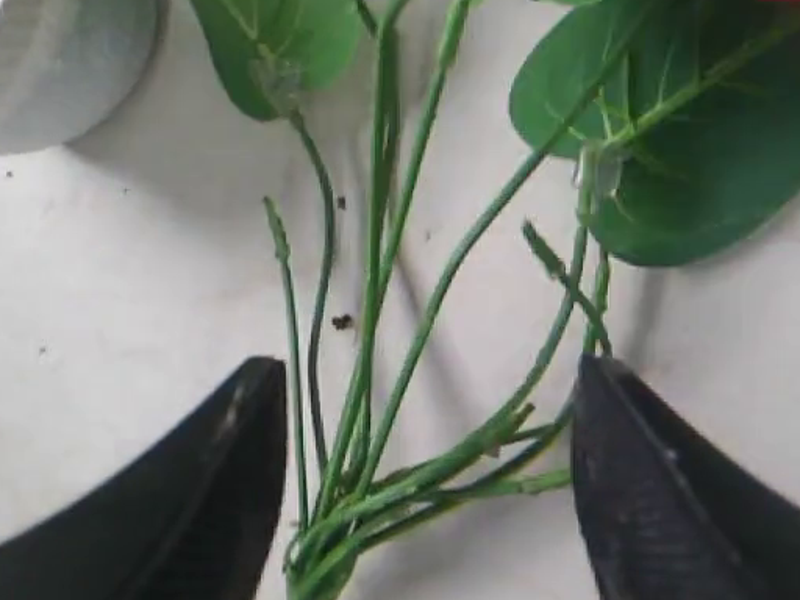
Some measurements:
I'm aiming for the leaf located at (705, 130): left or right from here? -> right
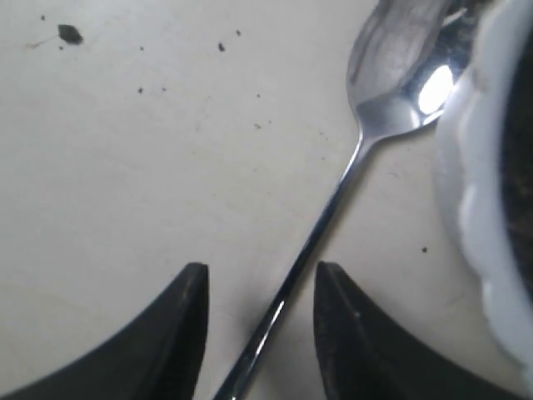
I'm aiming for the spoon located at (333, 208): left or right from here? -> right
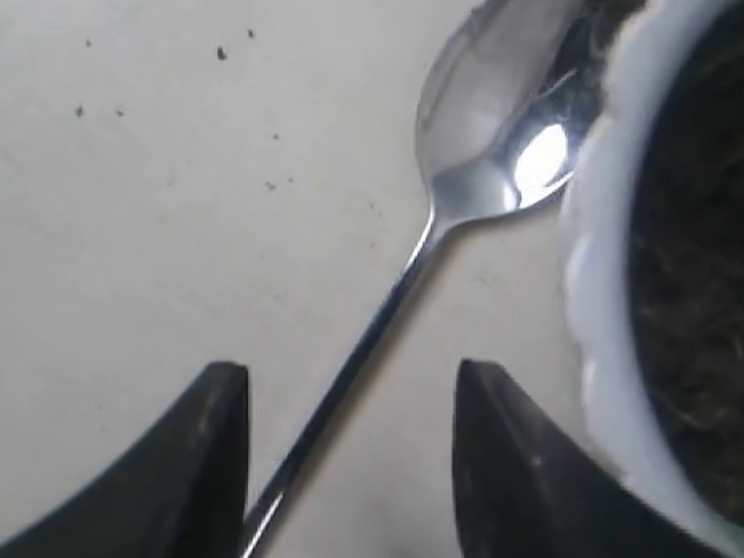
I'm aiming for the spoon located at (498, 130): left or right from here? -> right
